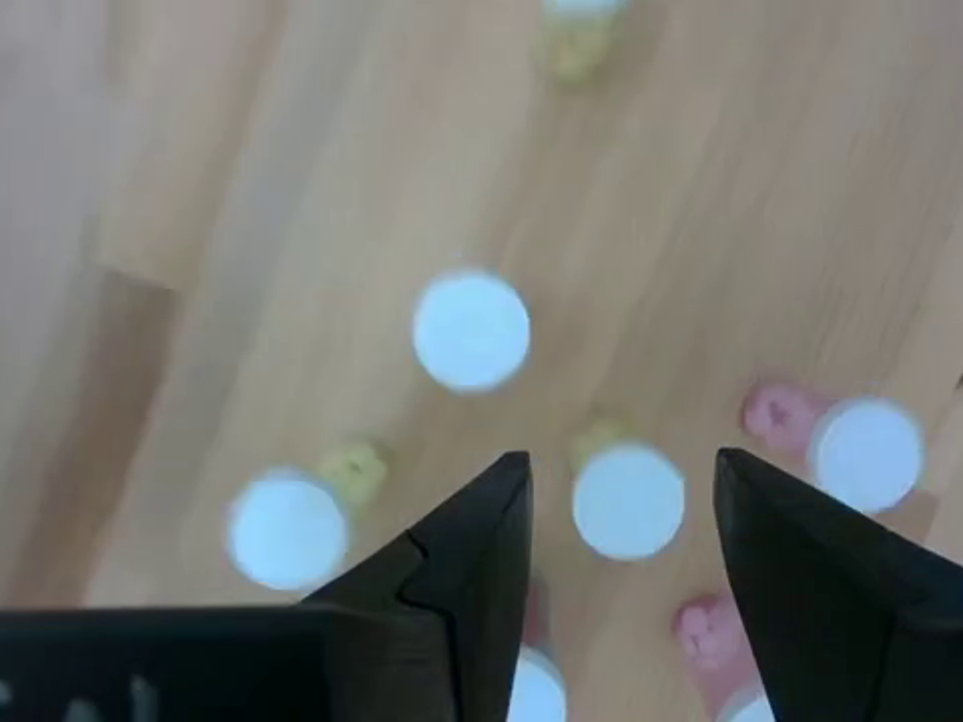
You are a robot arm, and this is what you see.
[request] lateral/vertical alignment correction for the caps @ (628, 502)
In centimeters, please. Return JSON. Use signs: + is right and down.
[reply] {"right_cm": 0.5, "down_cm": 2.7}
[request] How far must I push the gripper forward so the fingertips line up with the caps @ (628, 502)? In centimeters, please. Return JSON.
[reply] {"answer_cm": 3.7}
